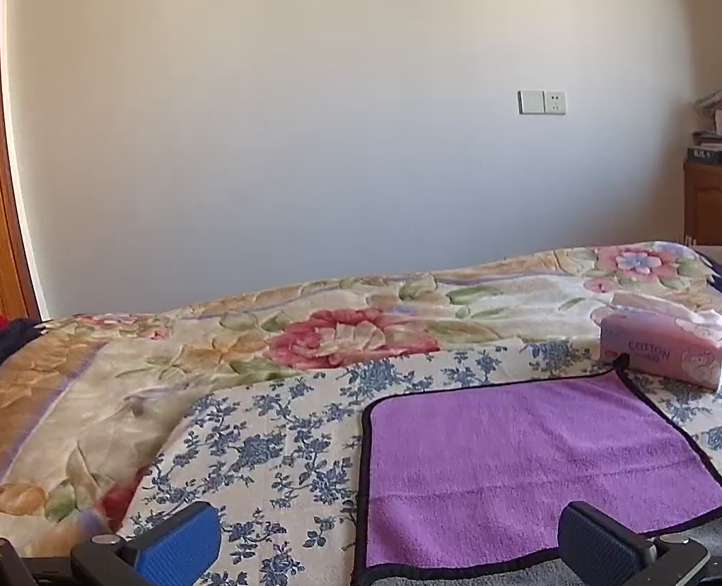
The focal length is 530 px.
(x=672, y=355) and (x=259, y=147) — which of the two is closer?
(x=672, y=355)

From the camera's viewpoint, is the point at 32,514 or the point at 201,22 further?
the point at 201,22

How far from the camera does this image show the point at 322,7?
1.603 m

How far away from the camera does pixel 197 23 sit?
1.599m

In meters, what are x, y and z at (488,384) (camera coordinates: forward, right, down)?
(0.567, 0.142, 0.100)

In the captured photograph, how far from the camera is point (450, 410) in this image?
507mm

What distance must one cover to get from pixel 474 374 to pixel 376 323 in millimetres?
298

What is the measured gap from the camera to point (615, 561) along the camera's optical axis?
93 millimetres

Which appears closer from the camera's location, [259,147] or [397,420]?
[397,420]

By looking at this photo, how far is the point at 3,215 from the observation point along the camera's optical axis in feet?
5.273

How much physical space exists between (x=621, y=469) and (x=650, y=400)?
0.459ft

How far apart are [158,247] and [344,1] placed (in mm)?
1072

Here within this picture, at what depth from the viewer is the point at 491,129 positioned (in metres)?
1.720

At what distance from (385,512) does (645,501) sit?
0.194 m

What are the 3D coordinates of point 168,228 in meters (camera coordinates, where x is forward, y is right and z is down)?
(1.789, -0.682, -0.246)

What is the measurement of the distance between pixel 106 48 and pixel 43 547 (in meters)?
1.783

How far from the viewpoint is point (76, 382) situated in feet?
2.319

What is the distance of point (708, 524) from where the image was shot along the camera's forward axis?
268mm

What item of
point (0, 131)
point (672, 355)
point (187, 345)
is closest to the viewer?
point (672, 355)

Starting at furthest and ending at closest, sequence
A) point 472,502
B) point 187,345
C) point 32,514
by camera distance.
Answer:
1. point 187,345
2. point 32,514
3. point 472,502

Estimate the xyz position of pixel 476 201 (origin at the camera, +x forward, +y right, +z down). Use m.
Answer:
(1.781, 0.394, -0.326)

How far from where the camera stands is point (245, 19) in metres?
1.603

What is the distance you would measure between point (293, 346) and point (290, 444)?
34.3 centimetres
